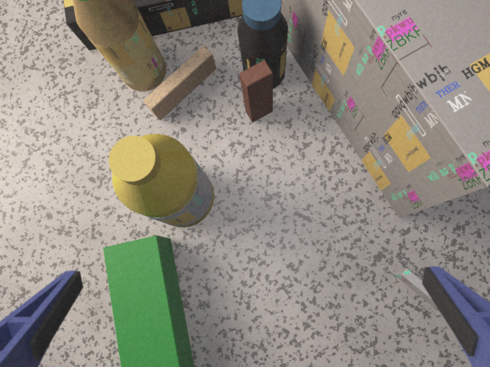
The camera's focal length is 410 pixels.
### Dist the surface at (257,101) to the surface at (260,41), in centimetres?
5.6

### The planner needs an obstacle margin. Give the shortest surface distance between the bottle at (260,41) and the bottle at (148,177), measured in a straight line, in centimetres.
10.2

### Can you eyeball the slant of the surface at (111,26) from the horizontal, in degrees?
70

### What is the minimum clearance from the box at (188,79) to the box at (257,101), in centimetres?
5.6

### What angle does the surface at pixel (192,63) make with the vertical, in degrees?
90

